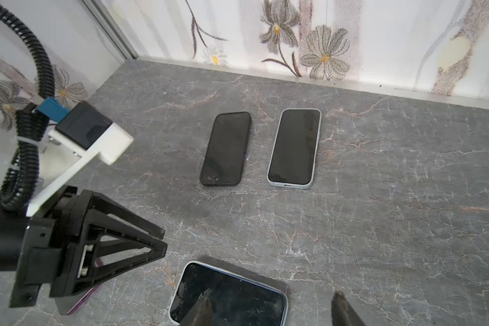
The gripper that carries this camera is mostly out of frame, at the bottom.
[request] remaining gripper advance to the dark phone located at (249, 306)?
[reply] approx. 118 mm
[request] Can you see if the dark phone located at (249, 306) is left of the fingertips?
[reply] yes
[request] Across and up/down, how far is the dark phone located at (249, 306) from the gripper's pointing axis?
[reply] 22 mm left; 161 mm down
